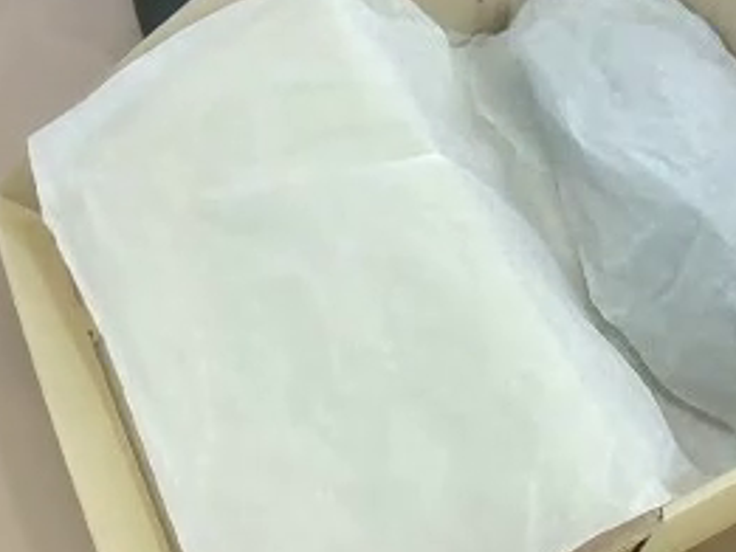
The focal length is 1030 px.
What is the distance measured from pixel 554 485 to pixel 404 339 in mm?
77

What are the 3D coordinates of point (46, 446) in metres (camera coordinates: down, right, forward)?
(0.087, -0.166, 0.509)

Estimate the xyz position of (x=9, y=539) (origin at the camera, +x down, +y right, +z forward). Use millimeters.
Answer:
(132, -180, 486)

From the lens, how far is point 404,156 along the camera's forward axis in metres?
0.390

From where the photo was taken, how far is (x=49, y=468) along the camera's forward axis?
0.503 meters

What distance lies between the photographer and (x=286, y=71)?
0.413 metres

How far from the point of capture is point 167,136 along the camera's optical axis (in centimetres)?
42.7

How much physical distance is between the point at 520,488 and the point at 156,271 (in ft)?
0.576

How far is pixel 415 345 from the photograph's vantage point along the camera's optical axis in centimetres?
36.6

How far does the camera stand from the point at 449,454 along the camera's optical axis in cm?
35.1

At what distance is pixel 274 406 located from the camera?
385 millimetres

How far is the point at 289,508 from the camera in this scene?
1.225 feet

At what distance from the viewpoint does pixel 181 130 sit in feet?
1.395

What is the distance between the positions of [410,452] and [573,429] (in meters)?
0.060

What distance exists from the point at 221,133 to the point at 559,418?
0.182 m

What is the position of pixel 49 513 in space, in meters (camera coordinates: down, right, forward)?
(0.119, -0.160, 0.490)

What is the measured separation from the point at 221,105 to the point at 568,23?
18.1cm

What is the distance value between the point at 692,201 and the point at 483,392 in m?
0.157
